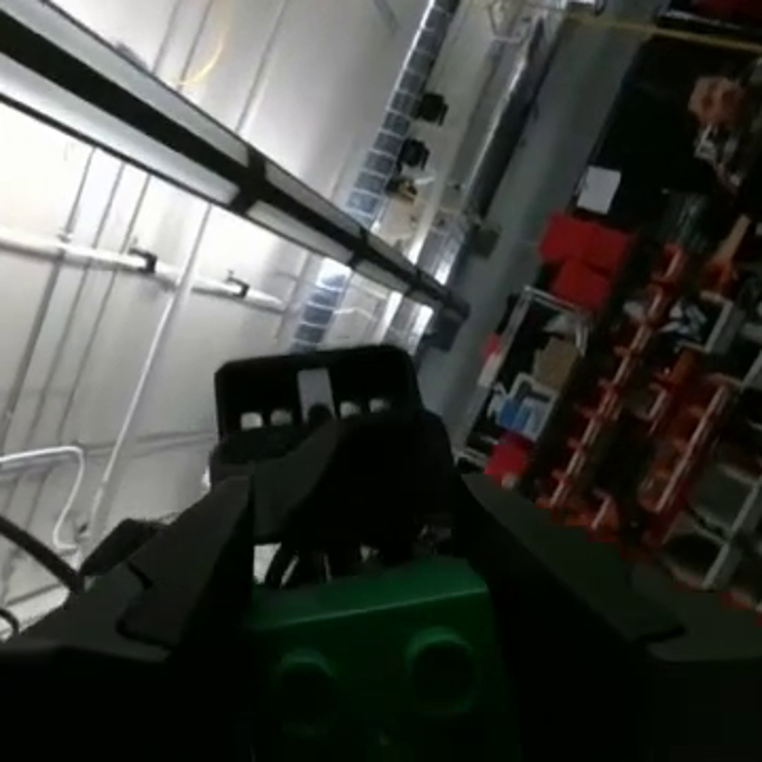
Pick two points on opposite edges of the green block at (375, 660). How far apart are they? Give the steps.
Real span: about 3.1 cm
Edge pixels: (244, 660), (502, 660)
Span in pixels = 502 - 244 = 258 px
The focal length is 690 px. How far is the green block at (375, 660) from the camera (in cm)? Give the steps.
Distance from the camera = focal length * real span / span in pixels = 690 * 3.1 / 258 = 8.3 cm
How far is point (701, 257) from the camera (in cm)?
192.8
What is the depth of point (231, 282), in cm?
391.5
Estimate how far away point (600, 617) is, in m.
0.063
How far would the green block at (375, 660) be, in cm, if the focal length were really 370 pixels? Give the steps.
Distance from the camera = focal length * real span / span in pixels = 370 * 3.1 / 258 = 4.4 cm
